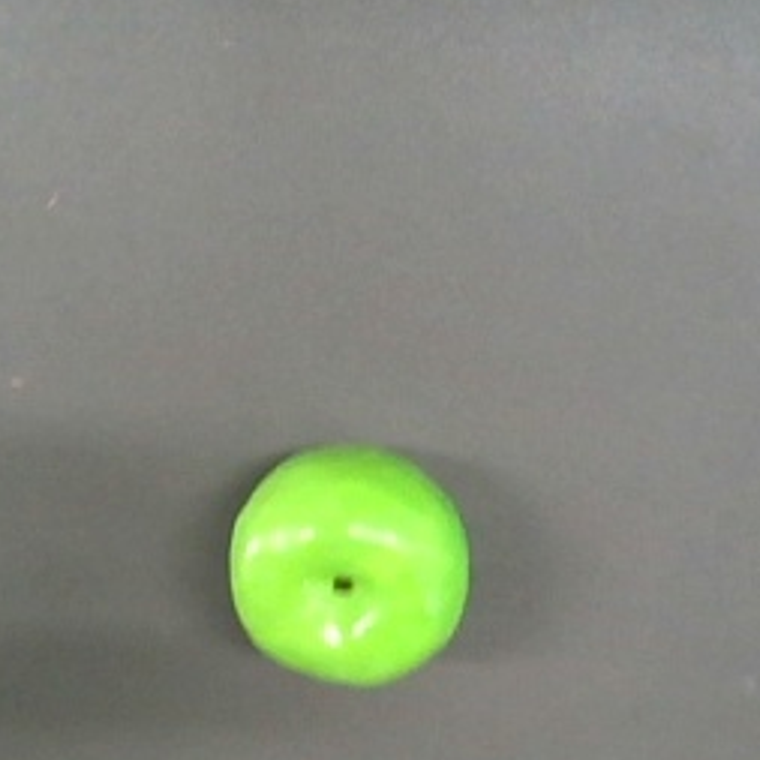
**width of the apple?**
7.4 cm

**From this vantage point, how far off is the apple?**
34.5 cm

